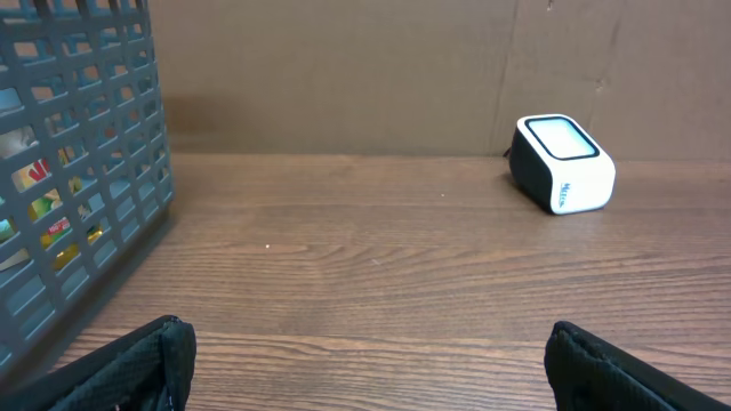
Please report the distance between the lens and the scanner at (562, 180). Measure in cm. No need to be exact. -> Depth: 43 cm.
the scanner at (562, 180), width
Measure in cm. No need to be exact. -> Looks like 15 cm.
